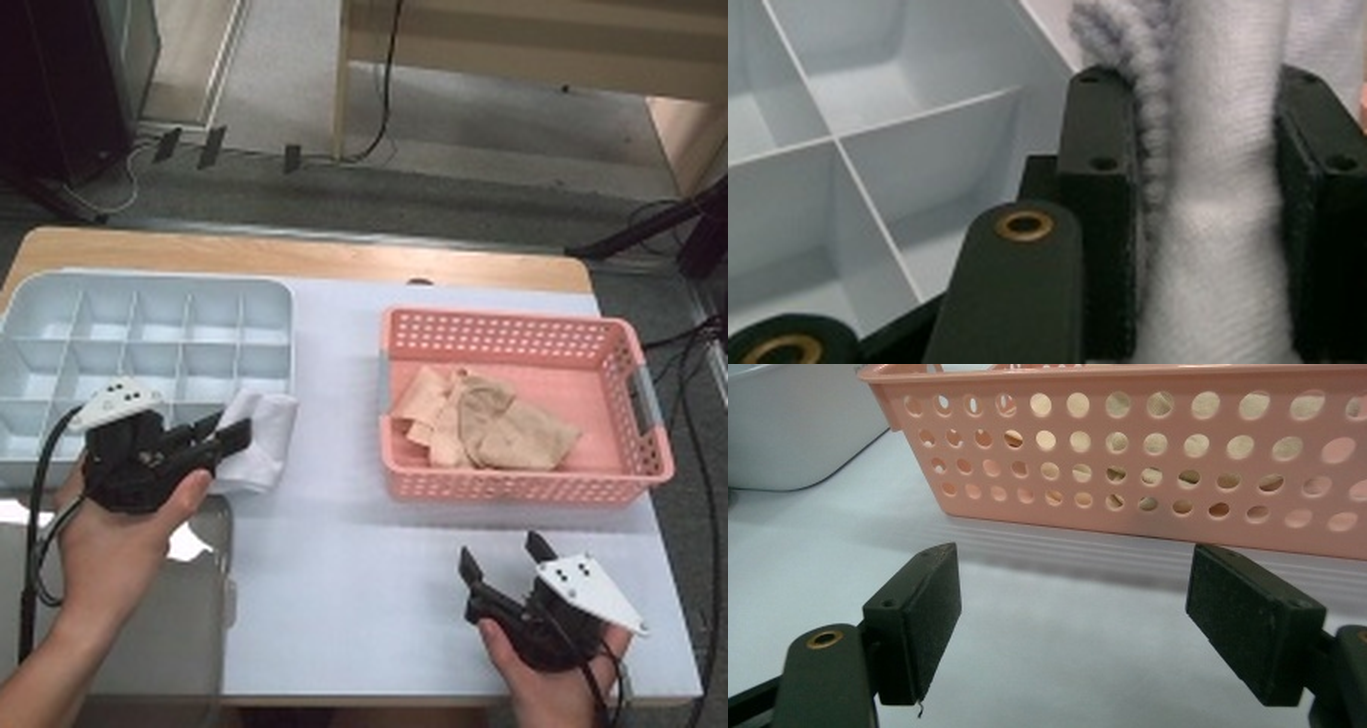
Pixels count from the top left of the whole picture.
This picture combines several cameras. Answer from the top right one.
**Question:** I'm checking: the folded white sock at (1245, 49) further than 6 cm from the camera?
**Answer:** yes

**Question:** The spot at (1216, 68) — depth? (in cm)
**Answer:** roughly 9.0 cm

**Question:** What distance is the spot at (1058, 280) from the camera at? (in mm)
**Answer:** roughly 64 mm

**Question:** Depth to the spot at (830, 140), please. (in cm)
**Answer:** roughly 18.9 cm

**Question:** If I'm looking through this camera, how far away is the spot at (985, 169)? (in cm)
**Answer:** roughly 24.7 cm

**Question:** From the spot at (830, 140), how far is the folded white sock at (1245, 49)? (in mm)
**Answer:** roughly 130 mm

